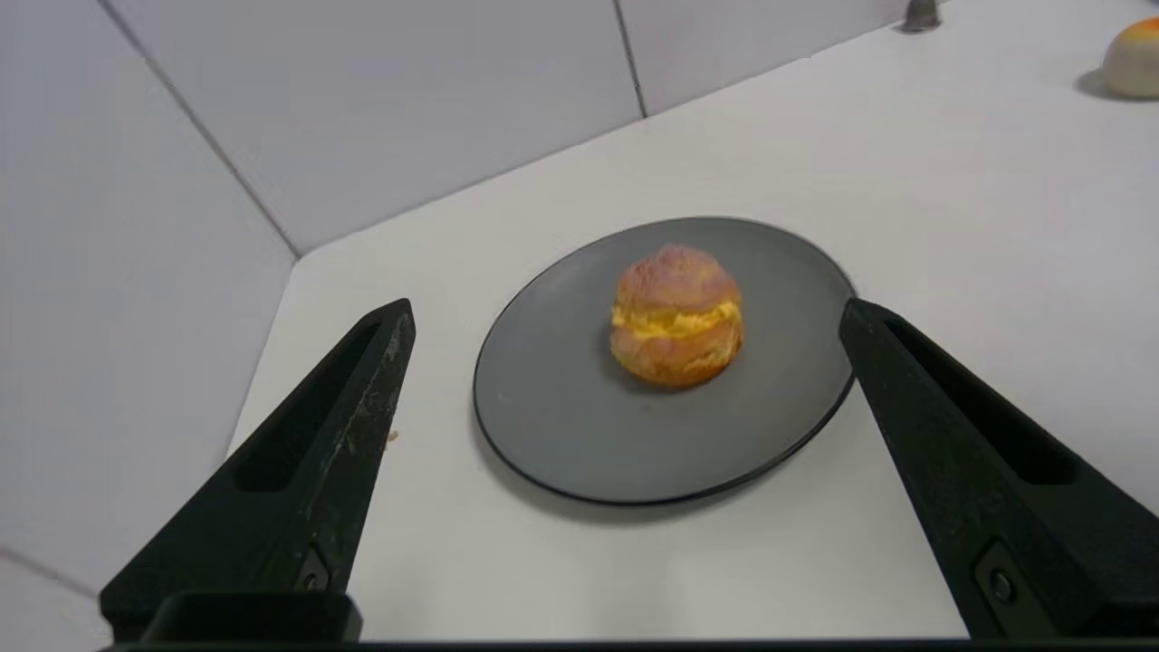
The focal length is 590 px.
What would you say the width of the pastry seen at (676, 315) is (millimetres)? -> 69 millimetres
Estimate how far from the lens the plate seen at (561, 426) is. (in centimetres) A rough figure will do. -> 32 centimetres
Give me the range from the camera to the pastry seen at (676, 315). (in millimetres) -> 290 millimetres
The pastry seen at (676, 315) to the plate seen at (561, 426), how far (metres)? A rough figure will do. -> 0.09 metres
